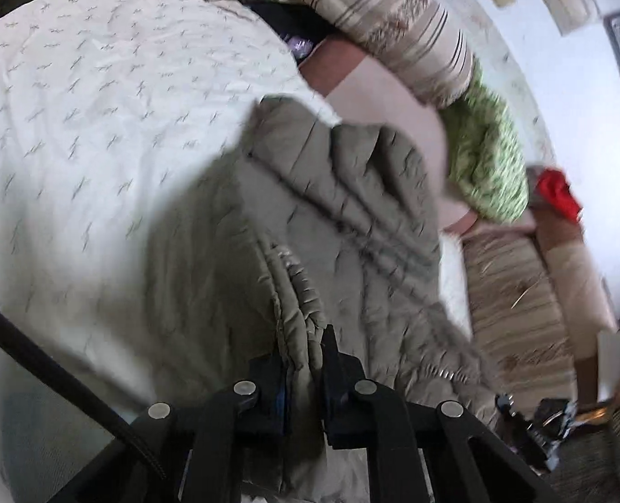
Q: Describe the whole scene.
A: A grey-green padded garment lies on a white cloth with small dark marks, with a black two-fingered gripper over it. Striped and pinkish cushions, a bright green textured item and something red are along the right side. A pale wall is in the upper right corner.
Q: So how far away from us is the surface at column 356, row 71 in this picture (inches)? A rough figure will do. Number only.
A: 24
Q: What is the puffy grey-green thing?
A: It looks like a padded jacket.
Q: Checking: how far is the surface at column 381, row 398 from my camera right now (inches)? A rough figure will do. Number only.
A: 3
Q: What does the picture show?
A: A black gripper is at a grey-green padded jacket lying on a white patterned sheet, with cushions nearby.
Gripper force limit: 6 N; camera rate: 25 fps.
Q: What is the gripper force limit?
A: The gripper force limit is 6 N.
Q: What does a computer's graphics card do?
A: It processes and renders the images shown on a display.
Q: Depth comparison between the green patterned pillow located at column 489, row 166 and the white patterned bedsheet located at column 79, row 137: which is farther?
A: green patterned pillow
